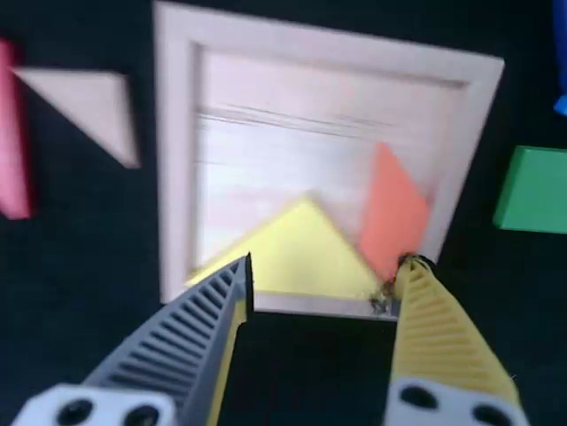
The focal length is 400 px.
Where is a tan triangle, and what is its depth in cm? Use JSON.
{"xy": [88, 101], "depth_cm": 14.6}
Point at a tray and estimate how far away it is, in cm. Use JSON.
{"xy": [177, 161], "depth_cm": 15.6}
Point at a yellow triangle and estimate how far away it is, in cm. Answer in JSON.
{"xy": [293, 253], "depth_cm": 17.4}
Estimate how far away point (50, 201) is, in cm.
16.4
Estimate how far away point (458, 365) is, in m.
0.084
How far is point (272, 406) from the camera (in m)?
0.216
